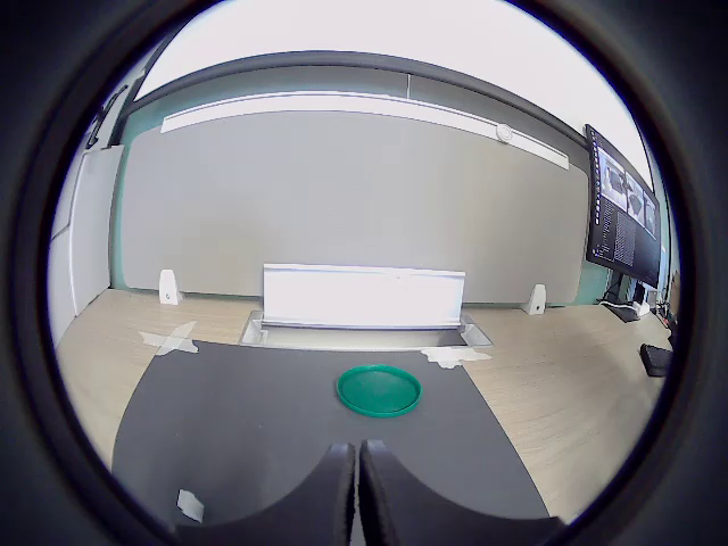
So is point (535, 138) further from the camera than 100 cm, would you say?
No

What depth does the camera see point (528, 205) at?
49.3 cm

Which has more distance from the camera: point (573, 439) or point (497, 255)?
Point (497, 255)

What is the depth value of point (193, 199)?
41.7 cm

